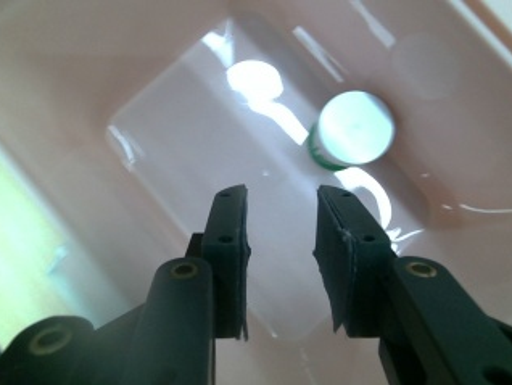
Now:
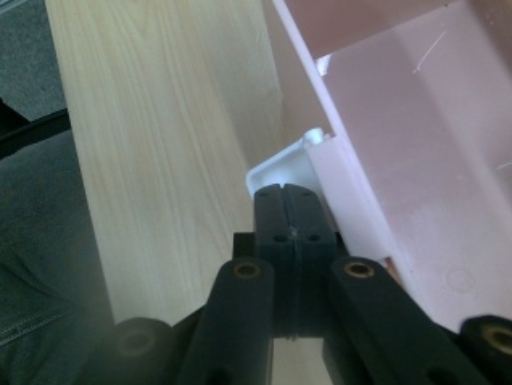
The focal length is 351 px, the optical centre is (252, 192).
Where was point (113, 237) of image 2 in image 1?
[3, 318]
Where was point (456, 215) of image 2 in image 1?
[273, 200]
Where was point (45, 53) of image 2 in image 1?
out of view
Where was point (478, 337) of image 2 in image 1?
on the gripper
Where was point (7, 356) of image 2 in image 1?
out of view
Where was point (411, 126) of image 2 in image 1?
[219, 139]
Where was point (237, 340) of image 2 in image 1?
on the gripper
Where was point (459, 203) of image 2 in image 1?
[272, 190]
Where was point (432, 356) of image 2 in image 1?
on the gripper
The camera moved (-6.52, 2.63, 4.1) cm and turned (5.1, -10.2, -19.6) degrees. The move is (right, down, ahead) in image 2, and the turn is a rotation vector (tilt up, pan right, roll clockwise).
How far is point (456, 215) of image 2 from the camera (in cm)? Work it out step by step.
In image 1: (273, 200)
Lens distortion: small
Corrected for the turn = (273, 200) rotated by (-5.1, 10.2, 19.6) degrees = (327, 249)
Shift in x = 327 - 456 = -129 px
Pixels from centre = 327 - 252 = 75 px
Depth = (focal length * move right - pixels from centre * move ahead) / shift = (351 * (-6.52) - 75 * 4.1) / (-129) = (-2288.52 - 307.5) / (-129) = -2596.02 / (-129) = 20.1 cm
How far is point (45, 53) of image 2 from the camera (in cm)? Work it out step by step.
In image 1: out of view, so can't triangulate
Estimated depth: about 107.1 cm
